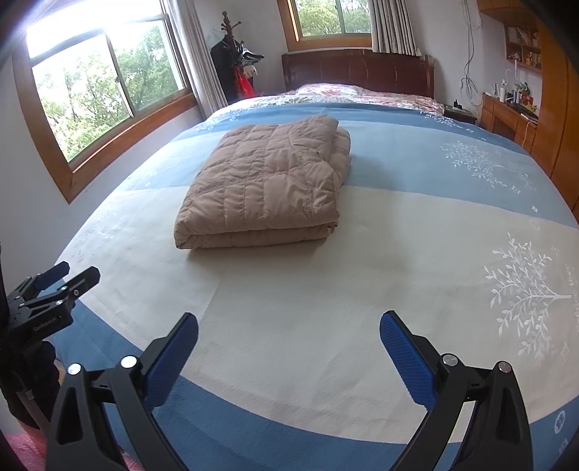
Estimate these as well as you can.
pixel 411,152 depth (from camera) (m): 0.42
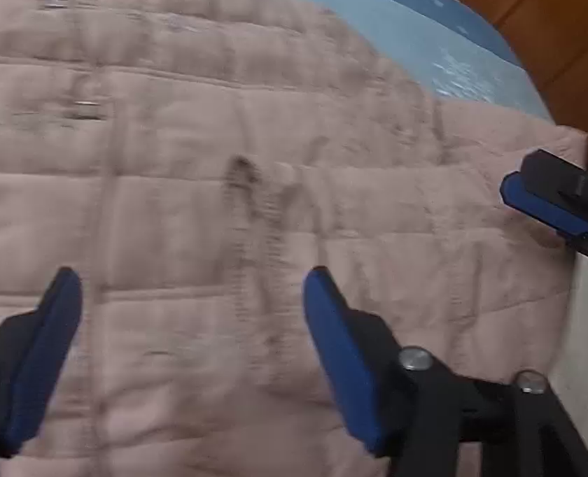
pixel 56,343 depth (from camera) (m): 0.09
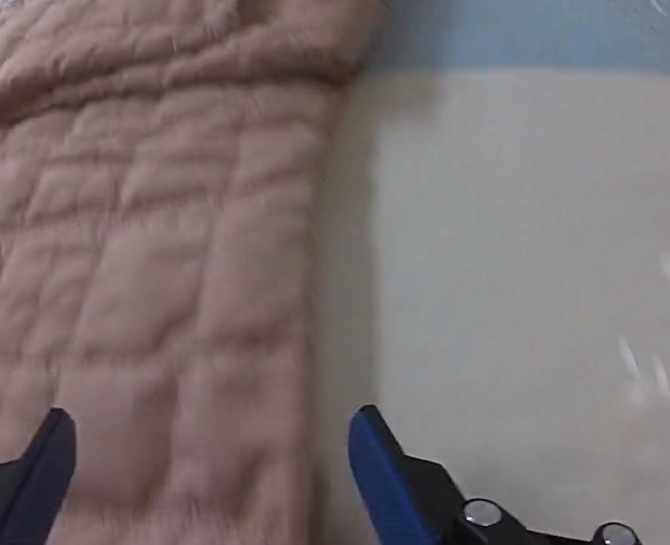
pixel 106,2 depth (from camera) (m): 0.27
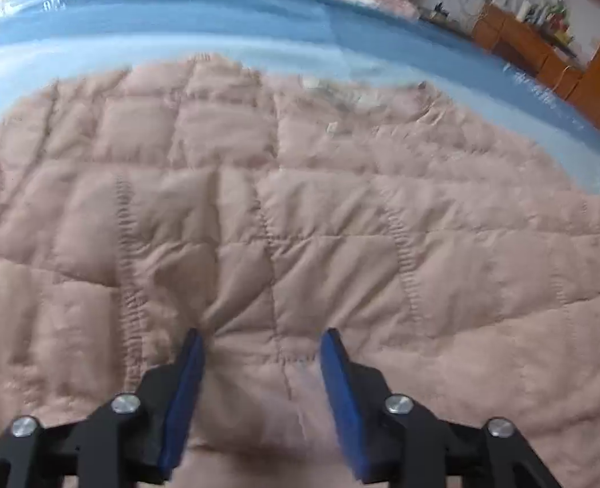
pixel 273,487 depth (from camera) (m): 0.10
